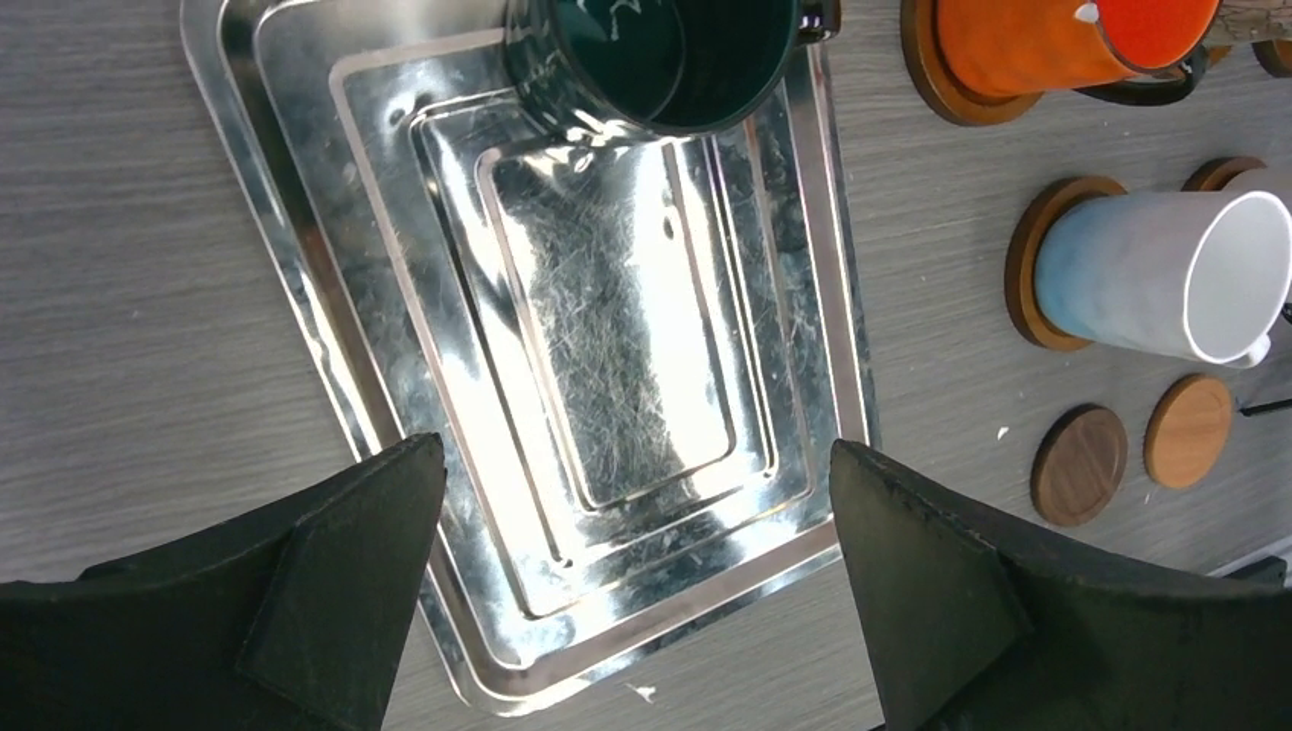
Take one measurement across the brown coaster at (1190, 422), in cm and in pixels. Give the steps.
True span ≈ 8.8 cm
Edges: (1162, 483), (1215, 378)
Span in pixels = √((1215 − 1162)² + (483 − 378)²) = 118 px
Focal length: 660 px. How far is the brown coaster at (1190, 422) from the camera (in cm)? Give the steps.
Distance = focal length × true span ÷ span in pixels = 660 × 8.8 ÷ 118 = 49.2 cm
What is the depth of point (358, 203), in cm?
26.1
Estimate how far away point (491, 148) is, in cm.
27.5
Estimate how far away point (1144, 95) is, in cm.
32.8
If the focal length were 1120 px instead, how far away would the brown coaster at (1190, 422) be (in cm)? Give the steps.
Distance = focal length × true span ÷ span in pixels = 1120 × 8.8 ÷ 118 = 83.5 cm
